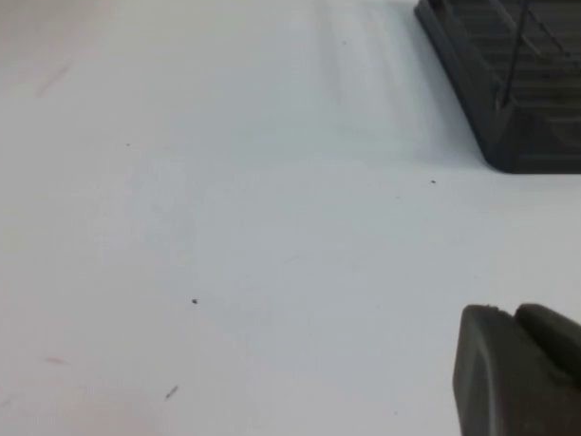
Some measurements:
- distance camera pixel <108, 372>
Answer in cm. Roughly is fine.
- Roughly 23 centimeters.
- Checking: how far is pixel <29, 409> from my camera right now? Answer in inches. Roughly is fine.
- It's about 9 inches away.
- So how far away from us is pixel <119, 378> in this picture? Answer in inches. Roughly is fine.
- Approximately 9 inches.
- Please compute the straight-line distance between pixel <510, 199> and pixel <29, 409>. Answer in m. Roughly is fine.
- Around 0.25 meters.
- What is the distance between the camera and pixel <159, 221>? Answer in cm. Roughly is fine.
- I'd estimate 30 centimeters.
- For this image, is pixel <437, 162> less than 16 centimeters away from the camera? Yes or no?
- No
